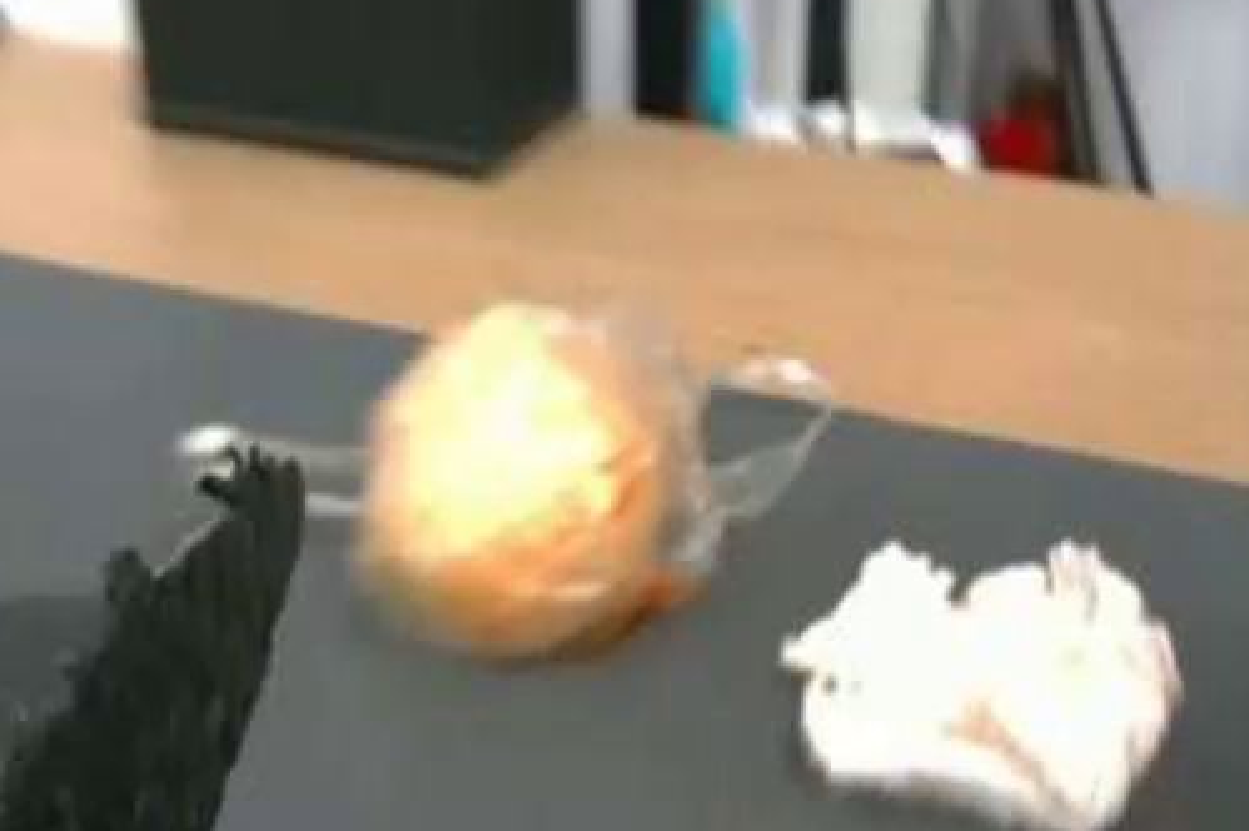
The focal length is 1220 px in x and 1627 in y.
> Could you tell me the width of the crumpled white tissue? [centimeters] Leave out the unit.
5.9
> How long does the crumpled white tissue measure from end to end? [centimeters] Leave out the unit.
8.9
